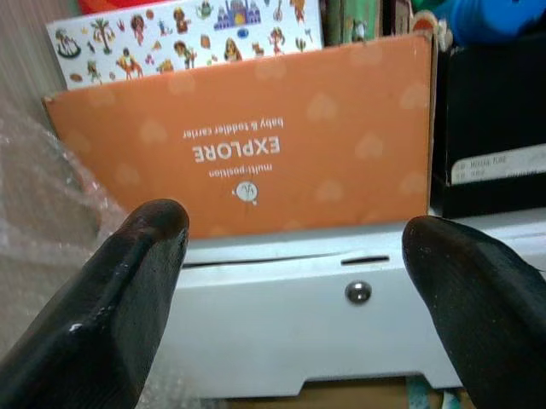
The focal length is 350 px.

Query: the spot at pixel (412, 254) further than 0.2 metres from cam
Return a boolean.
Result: false
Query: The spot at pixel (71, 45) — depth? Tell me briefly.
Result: The camera is 0.257 metres from the spot at pixel (71, 45).
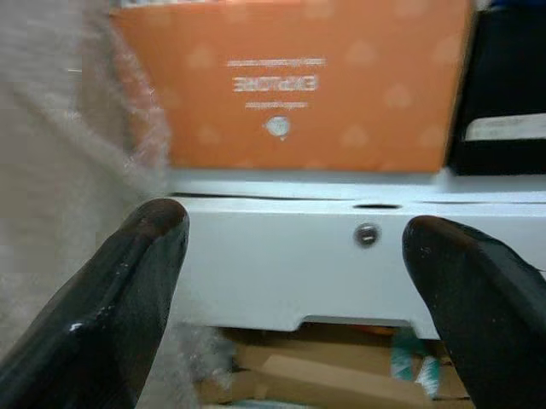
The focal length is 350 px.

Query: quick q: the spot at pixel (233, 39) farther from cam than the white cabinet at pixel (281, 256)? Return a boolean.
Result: false
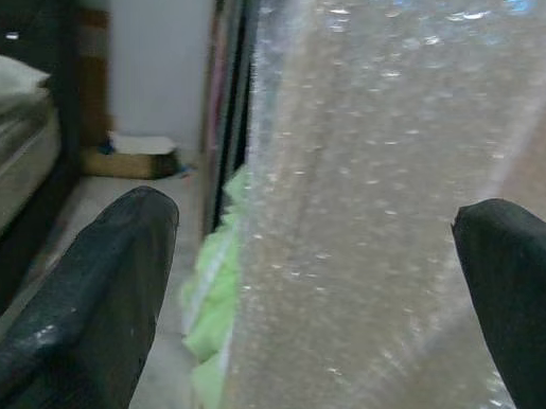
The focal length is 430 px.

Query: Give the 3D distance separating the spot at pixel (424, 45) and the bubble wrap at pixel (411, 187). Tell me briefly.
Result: Close to 0.055 metres.
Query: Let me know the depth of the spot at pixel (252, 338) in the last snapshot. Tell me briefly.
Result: 0.248 metres.
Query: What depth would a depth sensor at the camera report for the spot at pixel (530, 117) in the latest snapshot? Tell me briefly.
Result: The depth is 0.153 metres.
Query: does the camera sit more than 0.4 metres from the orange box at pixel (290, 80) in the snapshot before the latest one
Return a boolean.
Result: false
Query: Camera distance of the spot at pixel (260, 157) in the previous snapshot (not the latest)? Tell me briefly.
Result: 0.313 metres.
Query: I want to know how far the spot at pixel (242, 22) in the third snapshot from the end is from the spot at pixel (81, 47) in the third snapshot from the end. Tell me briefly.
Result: It's about 0.124 metres.
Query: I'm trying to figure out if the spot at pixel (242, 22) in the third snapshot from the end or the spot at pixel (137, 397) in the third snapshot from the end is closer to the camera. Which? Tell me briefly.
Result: Going with the spot at pixel (137, 397) in the third snapshot from the end.
